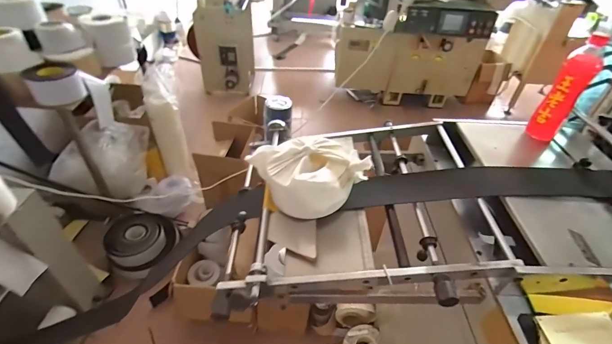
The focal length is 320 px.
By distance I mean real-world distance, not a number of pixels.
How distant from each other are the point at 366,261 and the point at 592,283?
0.387 meters

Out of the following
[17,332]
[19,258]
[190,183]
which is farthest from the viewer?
[190,183]

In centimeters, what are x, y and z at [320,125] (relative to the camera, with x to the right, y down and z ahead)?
(12.5, -38.8, 265.7)

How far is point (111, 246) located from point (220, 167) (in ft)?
1.957

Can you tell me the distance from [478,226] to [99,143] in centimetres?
154.5

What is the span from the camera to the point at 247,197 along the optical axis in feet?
2.250

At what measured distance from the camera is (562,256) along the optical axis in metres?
0.483

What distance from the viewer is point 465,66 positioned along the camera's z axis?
2.498 m

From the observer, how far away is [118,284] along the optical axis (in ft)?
4.890

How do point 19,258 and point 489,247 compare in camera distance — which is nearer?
point 489,247

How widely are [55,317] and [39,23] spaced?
1066mm

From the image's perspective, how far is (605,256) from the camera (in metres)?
0.488

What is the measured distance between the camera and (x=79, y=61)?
50.64 inches

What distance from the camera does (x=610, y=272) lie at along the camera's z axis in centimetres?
47.6

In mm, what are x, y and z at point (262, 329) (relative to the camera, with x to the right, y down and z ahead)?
(-182, 663, 1332)

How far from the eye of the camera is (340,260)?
1.775 feet

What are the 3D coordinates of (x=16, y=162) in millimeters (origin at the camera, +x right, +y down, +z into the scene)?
(-1101, -35, 1228)

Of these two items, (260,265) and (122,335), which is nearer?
(260,265)

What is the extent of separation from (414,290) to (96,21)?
1508 mm

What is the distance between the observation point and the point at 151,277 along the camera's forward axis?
2.794 ft

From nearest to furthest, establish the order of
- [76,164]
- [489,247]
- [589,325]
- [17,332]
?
[589,325] < [489,247] < [17,332] < [76,164]

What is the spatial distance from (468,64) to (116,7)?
2.651 metres

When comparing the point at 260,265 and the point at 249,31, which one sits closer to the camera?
the point at 260,265
